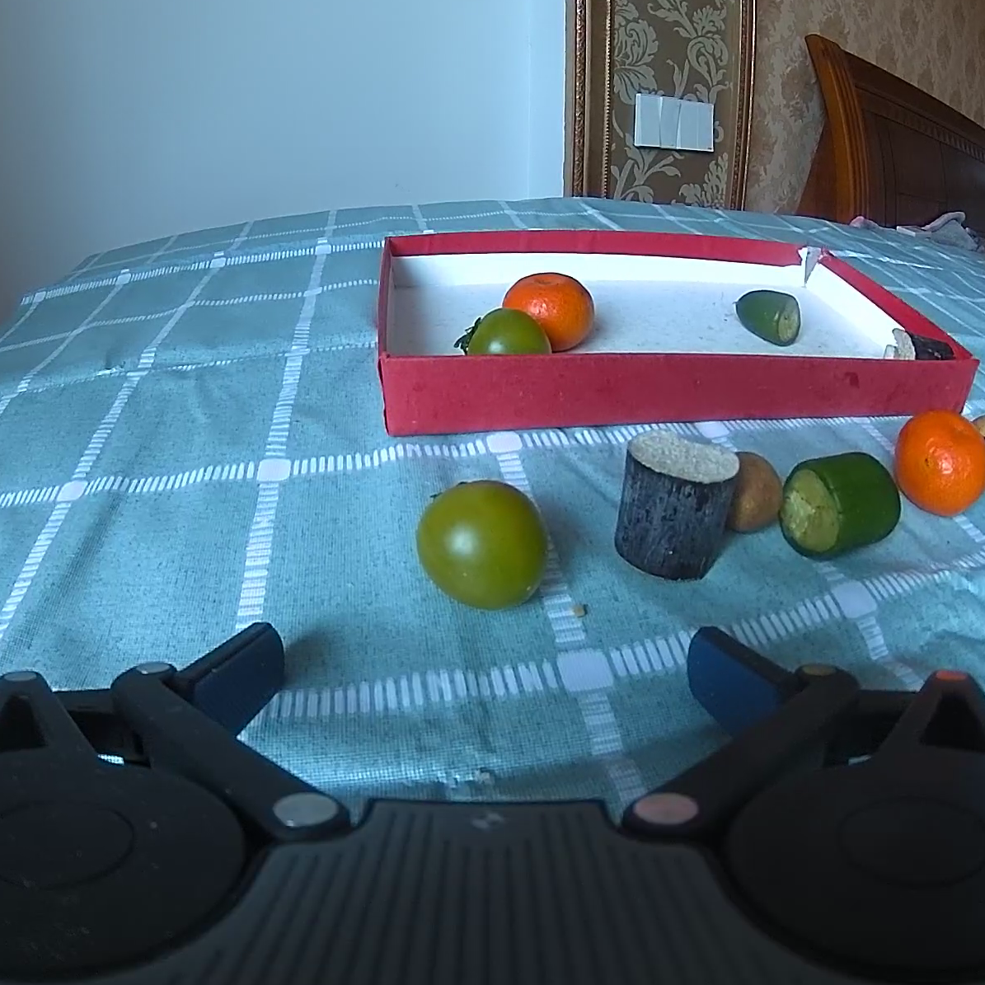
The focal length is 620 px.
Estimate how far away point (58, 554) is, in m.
0.181
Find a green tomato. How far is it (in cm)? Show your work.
Location: (484, 532)
Opposite edges: (416, 544), (546, 544)
Size in pixels = 546 − 416 = 130 px
Physical size ≈ 3.4 cm
Depth = focal length × physical size ÷ size in pixels = 620 × 3.4 ÷ 130 = 16.2 cm
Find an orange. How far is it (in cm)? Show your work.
Location: (552, 298)
Opposite edges: (522, 277), (587, 334)
Size in pixels = √((587 − 522)² + (334 − 277)²) = 86 px
Physical size ≈ 4.2 cm
Depth = focal length × physical size ÷ size in pixels = 620 × 4.2 ÷ 86 = 30.3 cm
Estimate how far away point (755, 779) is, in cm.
6.5
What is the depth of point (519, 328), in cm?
25.1
